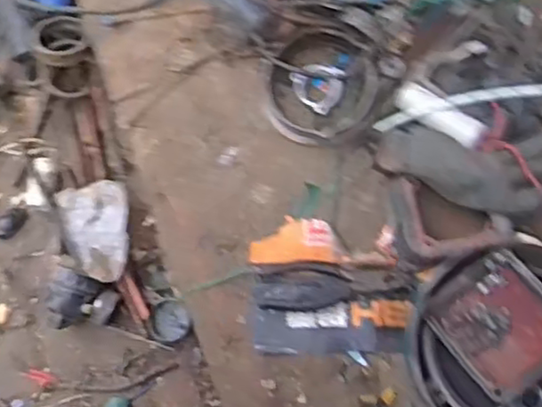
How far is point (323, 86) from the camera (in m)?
0.71
